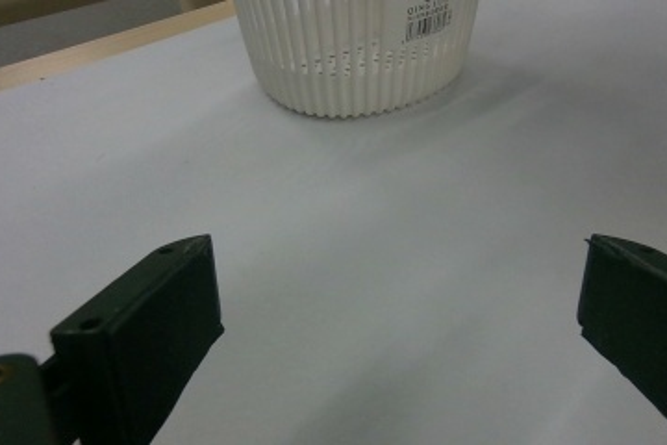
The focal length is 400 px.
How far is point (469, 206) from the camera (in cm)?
20.6
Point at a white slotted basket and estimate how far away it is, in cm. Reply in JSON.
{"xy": [351, 58], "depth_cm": 22.3}
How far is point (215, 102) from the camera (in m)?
0.274
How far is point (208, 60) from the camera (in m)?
0.315
